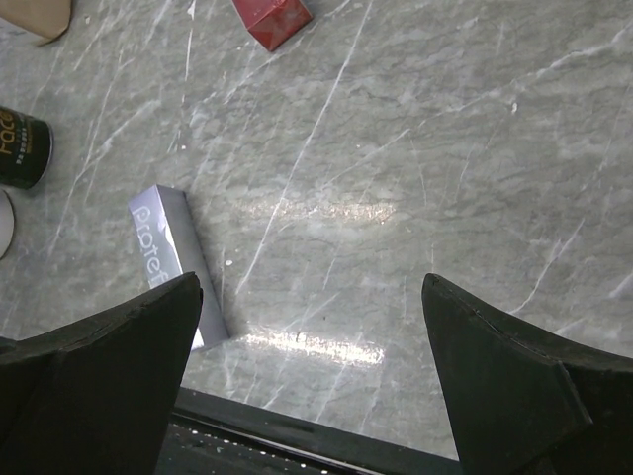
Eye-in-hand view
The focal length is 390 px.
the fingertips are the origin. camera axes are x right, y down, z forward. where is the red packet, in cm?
(-4.3, -21.8, 20.8)
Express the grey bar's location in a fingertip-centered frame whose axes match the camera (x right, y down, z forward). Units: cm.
(-15.2, -3.0, 23.1)
